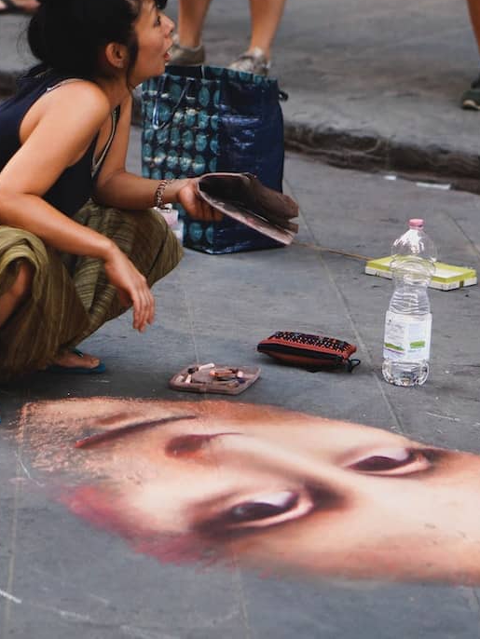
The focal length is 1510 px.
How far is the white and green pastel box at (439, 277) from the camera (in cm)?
461.3
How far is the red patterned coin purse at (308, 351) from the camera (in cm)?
393.8
